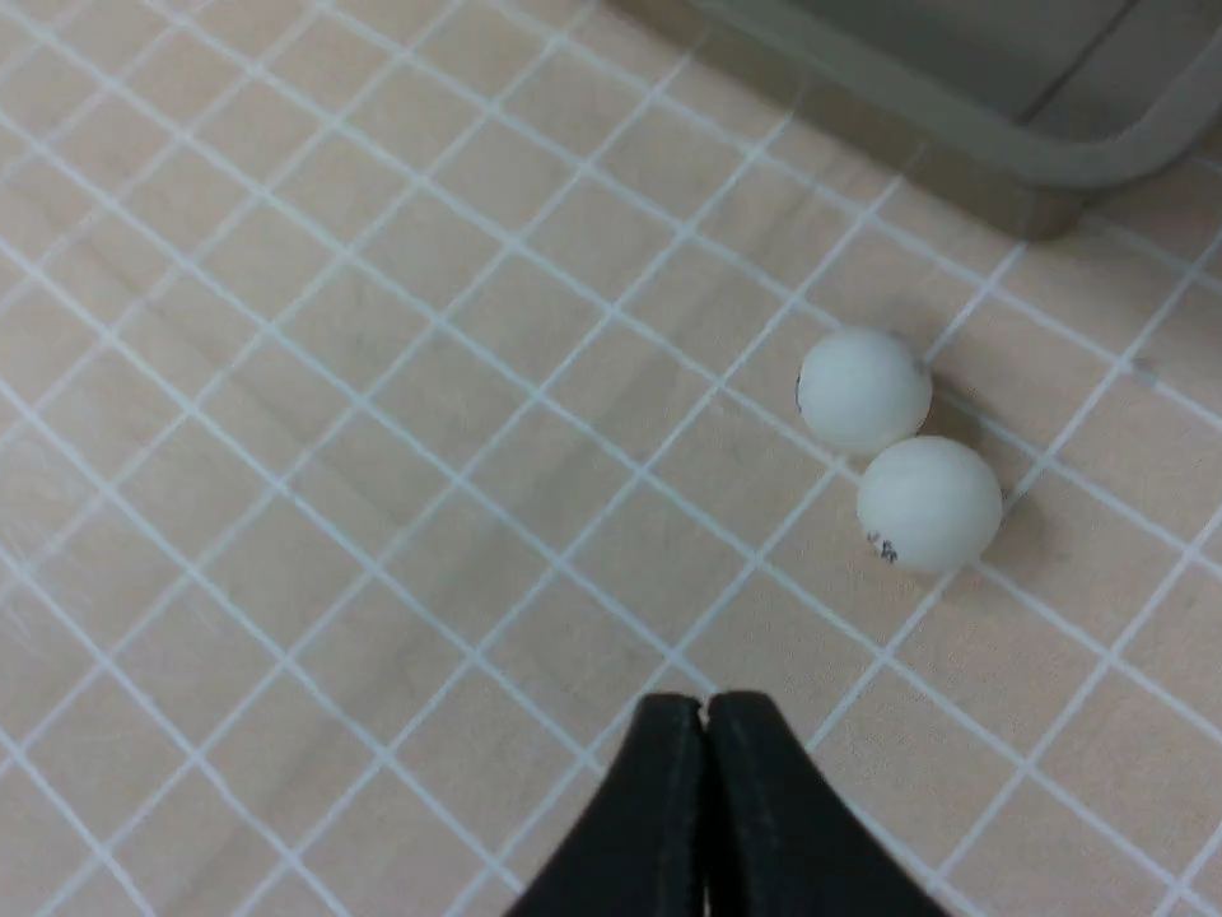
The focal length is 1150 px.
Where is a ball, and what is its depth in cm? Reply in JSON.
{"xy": [864, 380], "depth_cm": 32.9}
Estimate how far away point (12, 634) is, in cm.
38.9
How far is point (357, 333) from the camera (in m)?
0.408
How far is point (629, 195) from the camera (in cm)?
41.0
